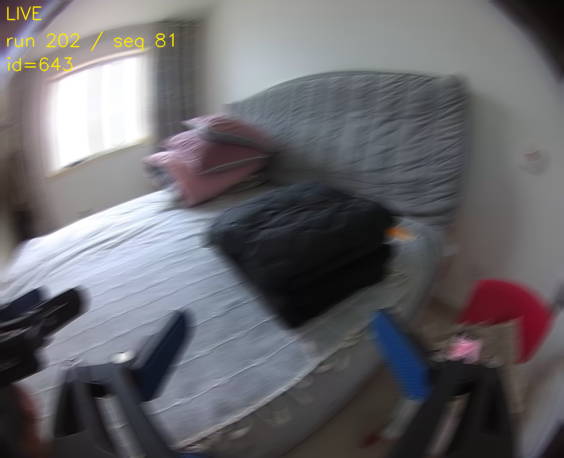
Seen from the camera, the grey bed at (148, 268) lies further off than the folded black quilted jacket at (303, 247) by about 23.6 centimetres.
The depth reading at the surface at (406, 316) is 44.5 centimetres.
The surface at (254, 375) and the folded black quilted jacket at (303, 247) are 21.3 centimetres apart.
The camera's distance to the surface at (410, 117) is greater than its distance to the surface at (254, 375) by 30.6 centimetres.
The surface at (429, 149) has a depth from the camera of 57.3 centimetres.
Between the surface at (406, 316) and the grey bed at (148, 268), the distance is 71.9 centimetres.
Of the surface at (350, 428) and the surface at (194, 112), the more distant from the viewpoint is the surface at (194, 112).
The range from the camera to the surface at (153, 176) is 122.0 centimetres.
